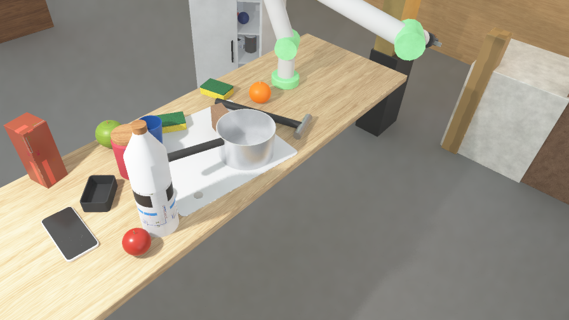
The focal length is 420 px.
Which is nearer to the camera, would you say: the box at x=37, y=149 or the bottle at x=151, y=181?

The bottle

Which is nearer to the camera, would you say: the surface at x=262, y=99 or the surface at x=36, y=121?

The surface at x=36, y=121

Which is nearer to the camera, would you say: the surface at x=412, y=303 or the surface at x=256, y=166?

The surface at x=256, y=166

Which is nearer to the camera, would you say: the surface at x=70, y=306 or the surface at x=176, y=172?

The surface at x=70, y=306

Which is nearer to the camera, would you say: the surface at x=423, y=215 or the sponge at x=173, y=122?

The sponge at x=173, y=122

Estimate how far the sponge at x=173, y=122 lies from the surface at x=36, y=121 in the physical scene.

0.376 metres

